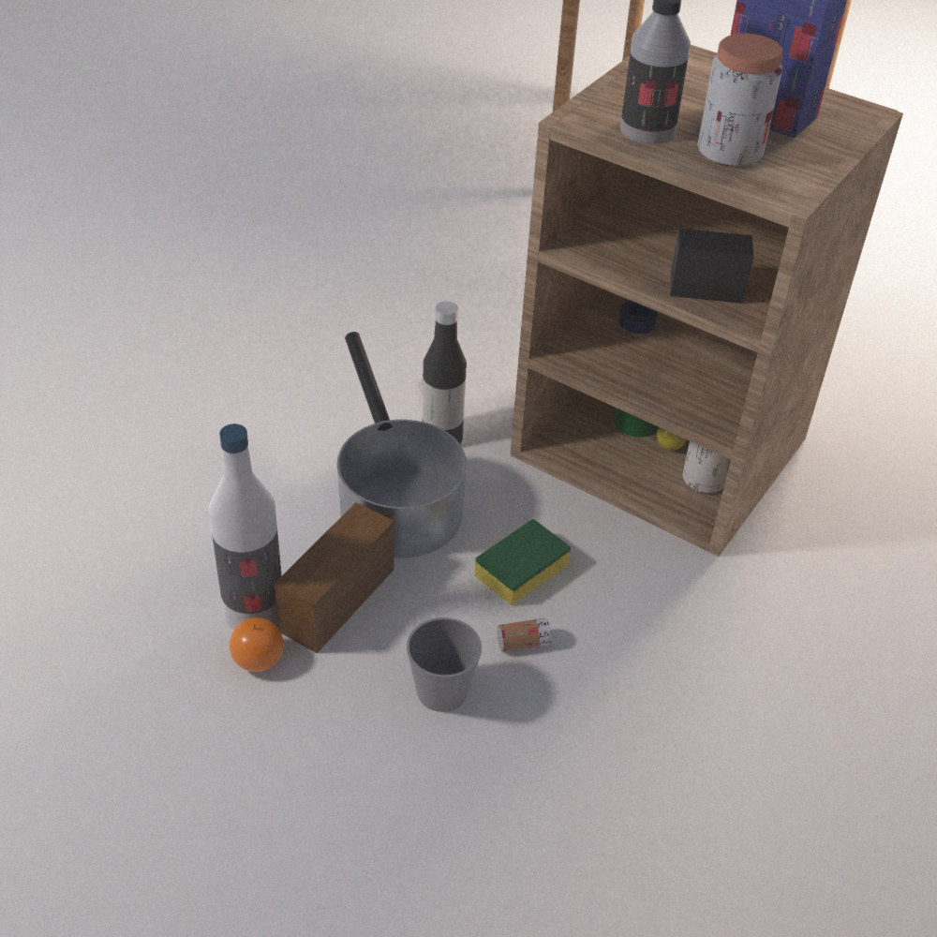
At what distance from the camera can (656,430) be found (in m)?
1.849

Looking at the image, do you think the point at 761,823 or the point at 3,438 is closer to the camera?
the point at 761,823

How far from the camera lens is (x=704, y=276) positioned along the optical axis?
4.894ft

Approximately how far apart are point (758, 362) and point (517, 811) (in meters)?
0.580

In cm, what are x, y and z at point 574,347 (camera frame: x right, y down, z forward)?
(14.3, -16.3, 171.3)

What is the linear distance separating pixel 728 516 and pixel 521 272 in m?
0.690

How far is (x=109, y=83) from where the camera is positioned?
257.3 centimetres

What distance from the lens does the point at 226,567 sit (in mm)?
1494

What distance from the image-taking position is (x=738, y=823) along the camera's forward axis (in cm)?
140.8

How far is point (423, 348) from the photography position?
199.5cm

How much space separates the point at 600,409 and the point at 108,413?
28.30 inches

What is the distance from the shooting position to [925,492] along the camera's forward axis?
180.4cm

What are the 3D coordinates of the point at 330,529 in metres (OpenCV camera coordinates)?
(-0.171, 0.076, 1.579)

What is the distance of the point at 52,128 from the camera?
243.5 cm

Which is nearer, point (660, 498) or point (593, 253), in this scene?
point (593, 253)

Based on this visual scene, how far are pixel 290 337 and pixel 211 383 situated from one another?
0.158 meters

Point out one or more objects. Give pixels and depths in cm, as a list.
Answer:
- block [334, 577]: 152.3 cm
- pot [402, 471]: 178.6 cm

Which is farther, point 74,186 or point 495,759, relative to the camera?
point 74,186
